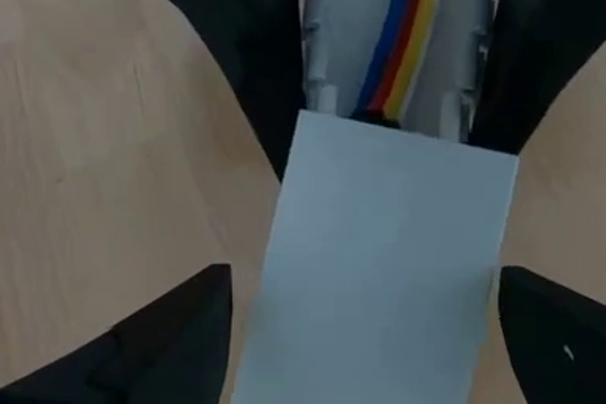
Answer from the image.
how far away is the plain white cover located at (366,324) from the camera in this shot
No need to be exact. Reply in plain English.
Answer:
I'd say 11 centimeters.
